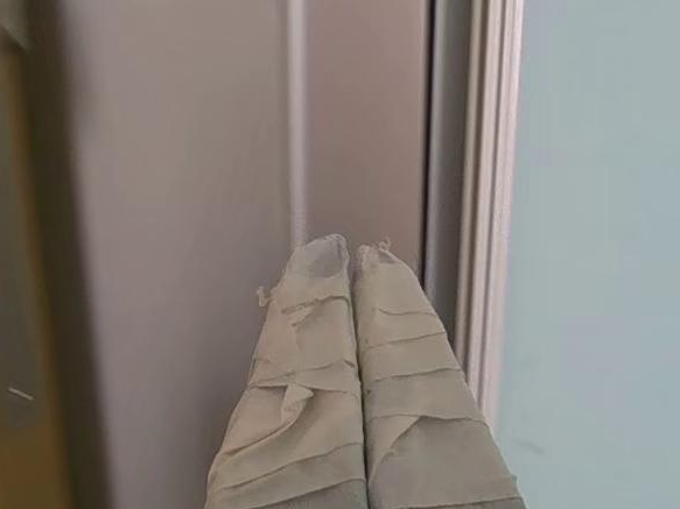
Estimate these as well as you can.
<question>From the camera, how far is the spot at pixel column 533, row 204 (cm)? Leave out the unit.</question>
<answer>33.8</answer>
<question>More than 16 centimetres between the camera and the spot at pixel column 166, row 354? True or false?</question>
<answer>true</answer>
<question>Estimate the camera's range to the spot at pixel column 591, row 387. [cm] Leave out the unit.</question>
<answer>34.9</answer>
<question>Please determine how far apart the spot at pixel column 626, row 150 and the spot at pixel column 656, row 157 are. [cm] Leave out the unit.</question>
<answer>1.2</answer>
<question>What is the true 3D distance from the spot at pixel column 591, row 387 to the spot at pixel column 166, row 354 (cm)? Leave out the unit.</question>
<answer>19.0</answer>
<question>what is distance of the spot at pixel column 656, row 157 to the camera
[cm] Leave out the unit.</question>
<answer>32.3</answer>
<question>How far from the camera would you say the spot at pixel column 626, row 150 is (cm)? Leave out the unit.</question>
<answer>32.5</answer>
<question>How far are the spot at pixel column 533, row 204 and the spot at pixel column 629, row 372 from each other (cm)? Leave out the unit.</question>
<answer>8.6</answer>
